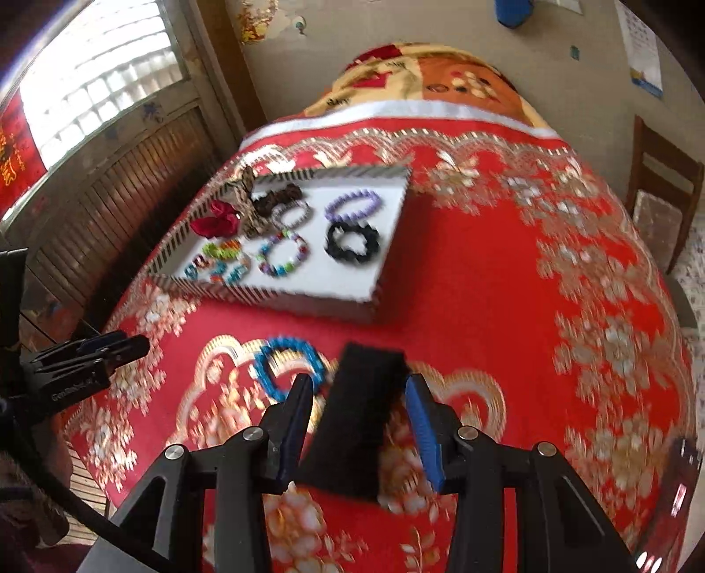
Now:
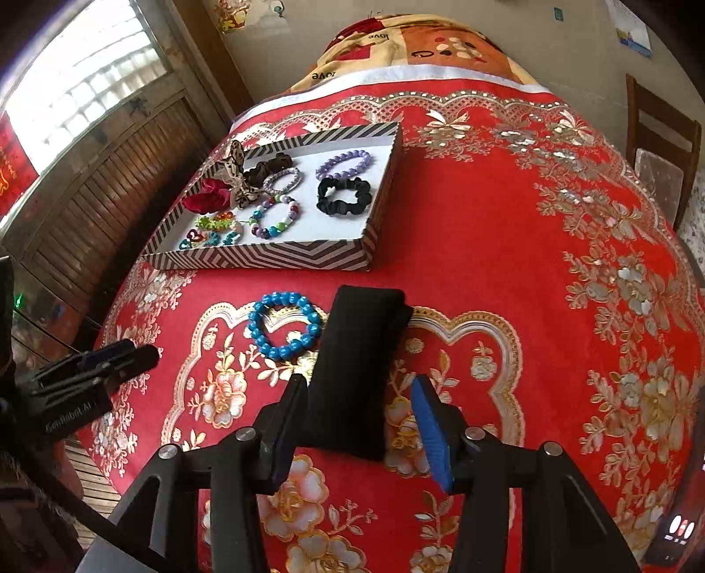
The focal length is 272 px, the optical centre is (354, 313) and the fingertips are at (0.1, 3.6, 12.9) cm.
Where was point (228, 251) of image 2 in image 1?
[236, 289]
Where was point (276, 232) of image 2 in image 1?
[284, 272]
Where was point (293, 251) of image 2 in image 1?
[302, 300]
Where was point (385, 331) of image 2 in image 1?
[386, 390]
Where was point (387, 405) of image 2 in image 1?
[382, 452]
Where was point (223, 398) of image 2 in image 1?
[227, 432]
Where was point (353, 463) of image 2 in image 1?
[349, 502]
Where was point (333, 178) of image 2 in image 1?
[342, 220]
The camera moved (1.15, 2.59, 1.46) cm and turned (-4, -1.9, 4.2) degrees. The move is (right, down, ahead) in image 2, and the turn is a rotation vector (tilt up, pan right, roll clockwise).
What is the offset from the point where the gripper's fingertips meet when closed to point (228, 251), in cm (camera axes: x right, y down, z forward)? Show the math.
Match in image 1: (236, 289)
Lens distortion: too large to triangulate
Depth ≈ 23.1 cm
Right of the camera ≈ -11.9 cm
Down from the camera ≈ -5.7 cm
Offset = (right, down, depth) − fingertips = (-11.9, -5.7, 23.1) − (0.1, 3.6, 12.9) = (-12.0, -9.3, 10.2) cm
Between the fingers? no
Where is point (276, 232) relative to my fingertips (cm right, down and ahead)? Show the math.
Match in image 1: (284, 272)
Lens distortion: too large to triangulate
Depth ≈ 26.6 cm
Right of the camera ≈ -8.1 cm
Down from the camera ≈ -8.4 cm
Offset = (right, down, depth) − fingertips = (-8.1, -8.4, 26.6) − (0.1, 3.6, 12.9) = (-8.2, -12.0, 13.7) cm
Between the fingers? no
